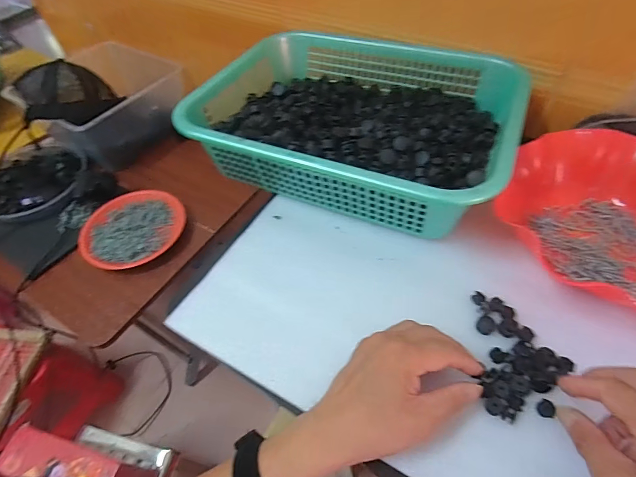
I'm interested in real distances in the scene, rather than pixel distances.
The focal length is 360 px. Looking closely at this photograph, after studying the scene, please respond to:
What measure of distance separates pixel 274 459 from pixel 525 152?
1.326 feet

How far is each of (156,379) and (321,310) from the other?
89.3 centimetres

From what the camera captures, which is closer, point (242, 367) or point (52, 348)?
point (242, 367)

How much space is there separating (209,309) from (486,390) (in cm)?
27.5

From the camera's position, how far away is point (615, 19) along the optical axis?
408 mm

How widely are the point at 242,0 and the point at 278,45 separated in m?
0.461

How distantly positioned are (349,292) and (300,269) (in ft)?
0.200

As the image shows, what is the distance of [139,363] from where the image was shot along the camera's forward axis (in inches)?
42.32

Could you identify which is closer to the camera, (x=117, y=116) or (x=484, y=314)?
(x=484, y=314)

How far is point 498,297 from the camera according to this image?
36.3 cm

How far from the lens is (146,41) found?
959mm

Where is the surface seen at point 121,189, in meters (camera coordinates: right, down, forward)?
(-0.425, -0.107, 0.780)

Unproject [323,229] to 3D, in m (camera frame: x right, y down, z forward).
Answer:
(0.007, -0.011, 0.436)

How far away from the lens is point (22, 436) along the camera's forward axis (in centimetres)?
58.9

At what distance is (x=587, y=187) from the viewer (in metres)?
0.429

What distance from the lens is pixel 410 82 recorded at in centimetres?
54.6

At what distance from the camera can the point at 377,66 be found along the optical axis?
555 mm

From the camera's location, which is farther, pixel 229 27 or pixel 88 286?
pixel 229 27

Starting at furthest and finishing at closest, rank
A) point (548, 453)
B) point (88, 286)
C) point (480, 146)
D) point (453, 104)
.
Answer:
1. point (88, 286)
2. point (453, 104)
3. point (480, 146)
4. point (548, 453)

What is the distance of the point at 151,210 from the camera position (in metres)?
0.762

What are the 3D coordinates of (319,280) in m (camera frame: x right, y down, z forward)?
(0.001, 0.047, 0.398)

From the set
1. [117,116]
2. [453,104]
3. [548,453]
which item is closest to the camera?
[548,453]

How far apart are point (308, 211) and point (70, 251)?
52.8 centimetres
